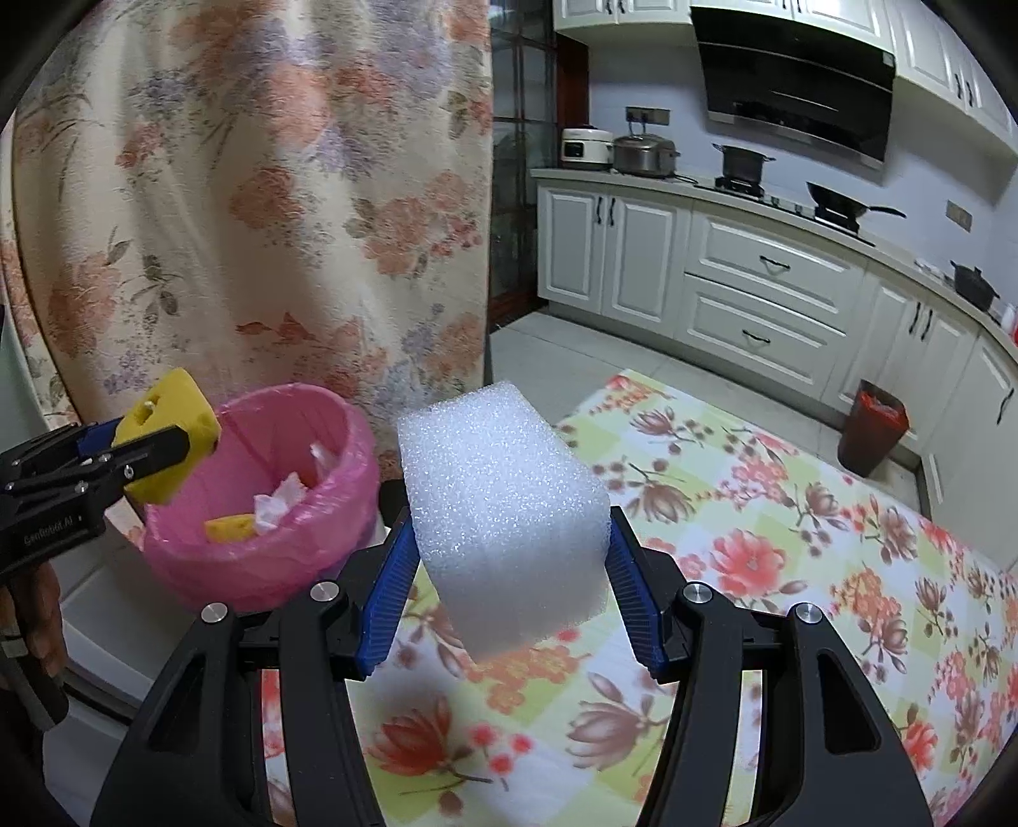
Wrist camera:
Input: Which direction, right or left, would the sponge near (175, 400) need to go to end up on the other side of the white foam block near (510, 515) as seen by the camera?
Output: right
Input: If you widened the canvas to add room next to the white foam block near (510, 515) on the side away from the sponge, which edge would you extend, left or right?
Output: right
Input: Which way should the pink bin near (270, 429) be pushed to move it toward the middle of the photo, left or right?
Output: right
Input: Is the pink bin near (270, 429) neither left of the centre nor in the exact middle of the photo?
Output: no
